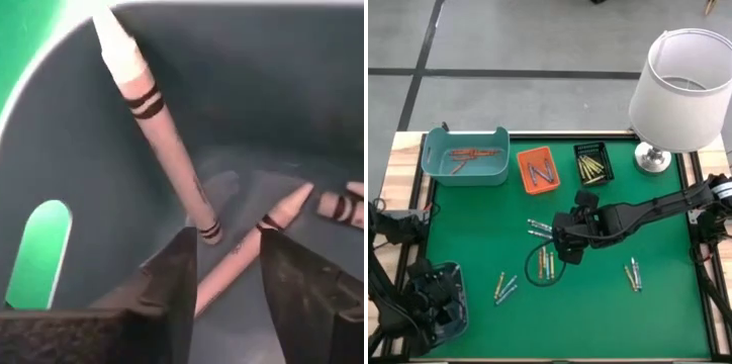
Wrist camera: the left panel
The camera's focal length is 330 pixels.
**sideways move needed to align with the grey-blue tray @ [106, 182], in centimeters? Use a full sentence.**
The left-right offset of the grey-blue tray @ [106, 182] with respect to the end effector is 4 cm to the left.

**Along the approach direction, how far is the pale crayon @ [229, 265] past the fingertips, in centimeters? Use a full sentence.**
For the fingertips to be even with the pale crayon @ [229, 265], the arm must advance 1 cm.

